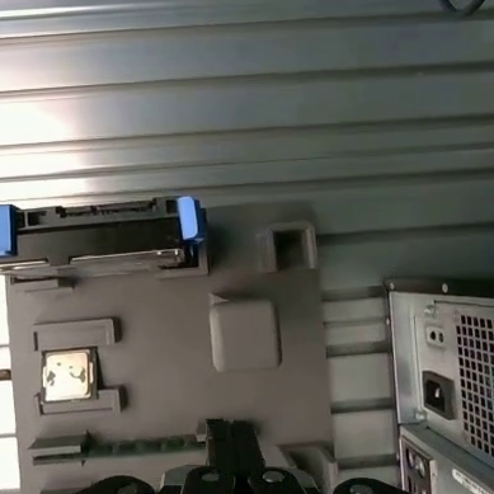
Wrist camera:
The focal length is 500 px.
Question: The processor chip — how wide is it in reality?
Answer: 4 centimeters

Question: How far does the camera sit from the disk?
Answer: 20 centimeters

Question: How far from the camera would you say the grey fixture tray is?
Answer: 35 centimeters

